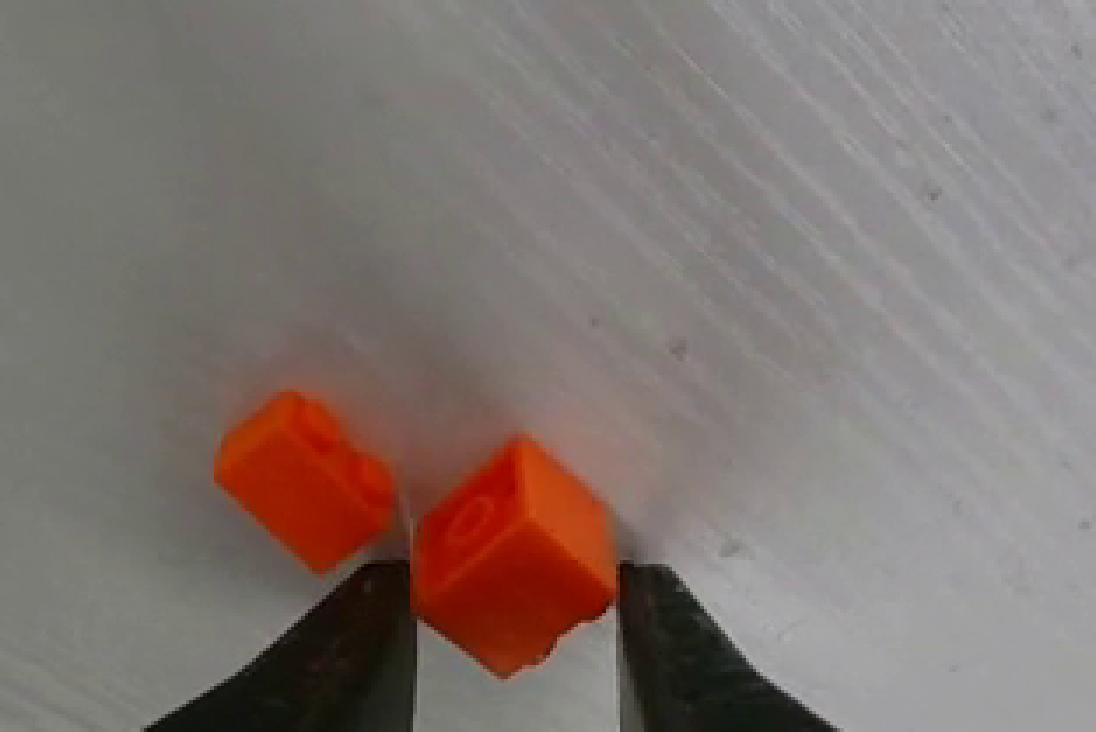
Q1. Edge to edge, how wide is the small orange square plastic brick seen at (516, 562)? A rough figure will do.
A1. Around 2 centimetres, I'd say.

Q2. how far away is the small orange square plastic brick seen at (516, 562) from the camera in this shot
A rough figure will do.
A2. Depth: 13 centimetres.

